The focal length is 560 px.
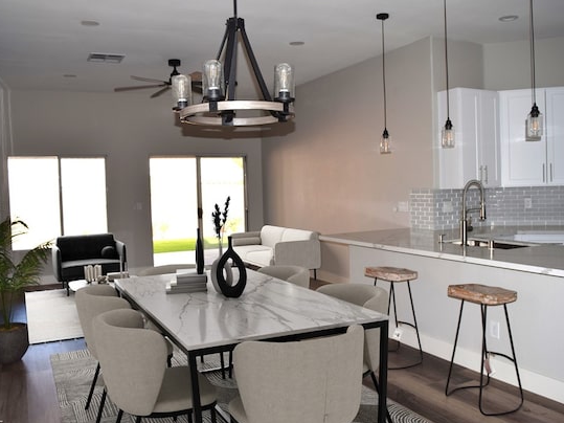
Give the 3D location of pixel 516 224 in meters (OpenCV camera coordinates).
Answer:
(2.77, 0.15, 6.61)

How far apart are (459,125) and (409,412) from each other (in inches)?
135

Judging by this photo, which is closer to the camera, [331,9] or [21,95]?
[331,9]

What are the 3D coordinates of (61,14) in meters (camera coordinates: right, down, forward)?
(-2.00, -1.79, 5.07)

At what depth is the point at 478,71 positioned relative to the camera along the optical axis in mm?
6490

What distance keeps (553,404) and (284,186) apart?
21.7 ft

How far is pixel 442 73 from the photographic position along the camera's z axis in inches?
244

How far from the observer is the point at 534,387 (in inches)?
152

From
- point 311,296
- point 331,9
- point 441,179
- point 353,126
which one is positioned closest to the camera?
point 311,296

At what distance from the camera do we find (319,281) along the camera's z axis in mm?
8418

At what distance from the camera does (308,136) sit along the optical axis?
8893 mm

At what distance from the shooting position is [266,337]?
2.54 metres

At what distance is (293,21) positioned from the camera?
5.51 meters

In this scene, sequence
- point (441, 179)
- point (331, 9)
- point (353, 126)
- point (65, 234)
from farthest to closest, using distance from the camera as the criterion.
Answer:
point (65, 234)
point (353, 126)
point (441, 179)
point (331, 9)

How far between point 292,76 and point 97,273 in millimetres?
4692

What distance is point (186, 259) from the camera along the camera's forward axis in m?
10.4

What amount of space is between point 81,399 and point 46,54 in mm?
4352

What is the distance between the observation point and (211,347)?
242cm

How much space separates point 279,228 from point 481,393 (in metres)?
5.41

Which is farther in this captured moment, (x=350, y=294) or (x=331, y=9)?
(x=331, y=9)

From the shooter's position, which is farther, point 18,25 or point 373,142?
point 373,142

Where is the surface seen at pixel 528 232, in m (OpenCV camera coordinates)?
(2.61, 0.23, 5.91)

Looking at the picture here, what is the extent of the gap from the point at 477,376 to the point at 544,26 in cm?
380
